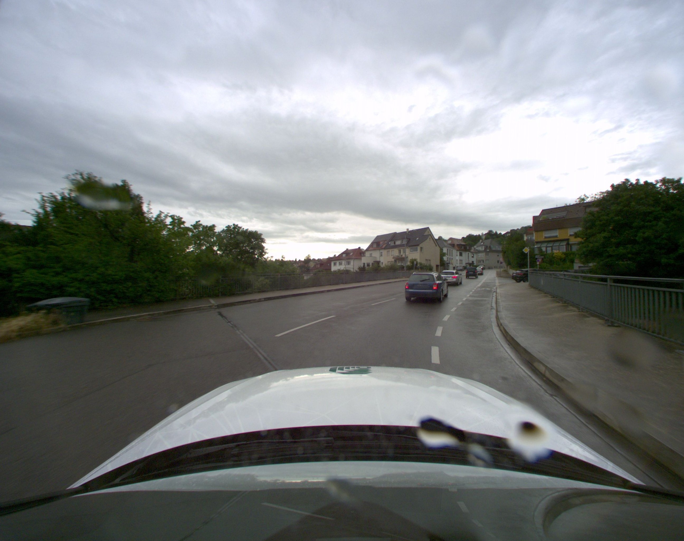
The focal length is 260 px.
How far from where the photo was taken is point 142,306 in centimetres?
1050

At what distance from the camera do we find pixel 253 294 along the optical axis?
15.3m

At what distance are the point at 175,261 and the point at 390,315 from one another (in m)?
10.4

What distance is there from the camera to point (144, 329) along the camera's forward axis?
6625 millimetres

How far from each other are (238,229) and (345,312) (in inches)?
1309

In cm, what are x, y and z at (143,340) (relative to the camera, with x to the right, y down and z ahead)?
(-442, 154, 556)

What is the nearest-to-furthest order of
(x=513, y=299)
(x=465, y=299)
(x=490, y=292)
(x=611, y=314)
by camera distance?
(x=611, y=314)
(x=513, y=299)
(x=465, y=299)
(x=490, y=292)

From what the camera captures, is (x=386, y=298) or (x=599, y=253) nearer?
(x=386, y=298)

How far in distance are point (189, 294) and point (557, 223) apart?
5259 cm

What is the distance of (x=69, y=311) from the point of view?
6820mm

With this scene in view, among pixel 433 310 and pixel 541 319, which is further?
pixel 433 310

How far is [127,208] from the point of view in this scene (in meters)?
10.1

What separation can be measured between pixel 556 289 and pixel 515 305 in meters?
3.72

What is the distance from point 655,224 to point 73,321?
104 feet

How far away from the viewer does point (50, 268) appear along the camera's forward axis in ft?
29.7

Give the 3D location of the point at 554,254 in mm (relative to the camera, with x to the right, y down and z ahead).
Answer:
(32234, -2225, 39778)

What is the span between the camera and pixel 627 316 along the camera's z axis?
5610 mm

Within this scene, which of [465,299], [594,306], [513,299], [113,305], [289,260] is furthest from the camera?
[289,260]

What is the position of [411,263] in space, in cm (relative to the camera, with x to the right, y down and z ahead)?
(1460, -114, 5807)

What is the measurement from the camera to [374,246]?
256 feet

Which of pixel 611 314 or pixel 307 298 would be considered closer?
pixel 611 314

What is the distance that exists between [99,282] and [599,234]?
31928mm

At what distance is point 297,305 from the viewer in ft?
37.5
